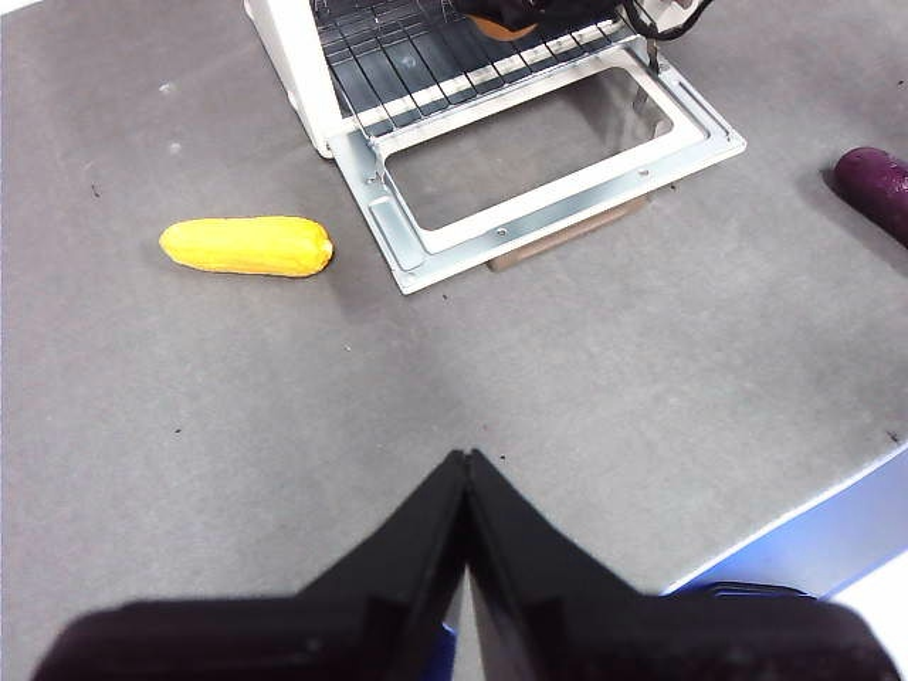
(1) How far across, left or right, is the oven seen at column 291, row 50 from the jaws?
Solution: 117 mm left
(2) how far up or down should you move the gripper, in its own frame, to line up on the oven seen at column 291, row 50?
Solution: 102 mm up
